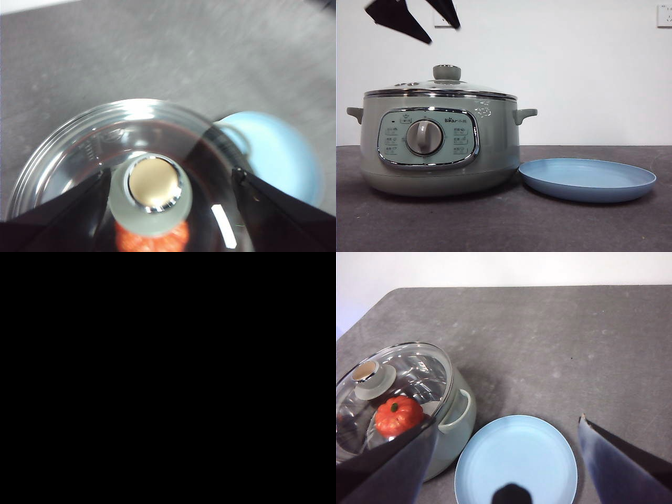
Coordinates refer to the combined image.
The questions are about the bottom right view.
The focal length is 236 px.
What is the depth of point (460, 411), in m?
0.38
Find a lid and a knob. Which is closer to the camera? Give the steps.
Lid: at (415, 365), depth ≈ 46.9 cm
Knob: at (373, 379), depth ≈ 35.3 cm
Depths: 35.3 < 46.9
Answer: knob
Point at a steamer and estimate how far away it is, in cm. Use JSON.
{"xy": [454, 430], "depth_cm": 37.5}
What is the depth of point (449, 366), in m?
0.40
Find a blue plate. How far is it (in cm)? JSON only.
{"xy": [514, 457], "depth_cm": 41.6}
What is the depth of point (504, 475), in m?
0.40
